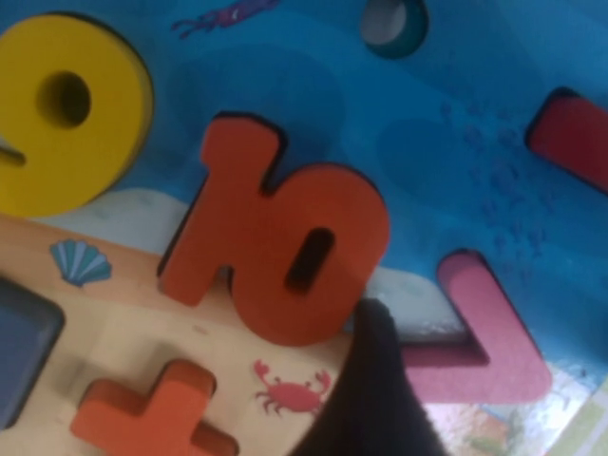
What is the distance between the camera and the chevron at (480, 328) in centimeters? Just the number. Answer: 11.5
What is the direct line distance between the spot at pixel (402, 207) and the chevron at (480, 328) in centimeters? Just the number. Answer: 2.9
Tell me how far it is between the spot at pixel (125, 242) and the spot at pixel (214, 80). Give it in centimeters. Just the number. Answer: 3.6
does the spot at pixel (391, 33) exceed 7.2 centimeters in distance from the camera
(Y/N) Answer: Y.
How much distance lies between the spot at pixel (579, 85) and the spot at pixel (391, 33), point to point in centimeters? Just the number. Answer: 3.7
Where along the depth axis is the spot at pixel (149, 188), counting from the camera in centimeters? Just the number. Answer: 11.2
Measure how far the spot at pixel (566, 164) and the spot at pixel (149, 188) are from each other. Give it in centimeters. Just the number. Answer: 8.0
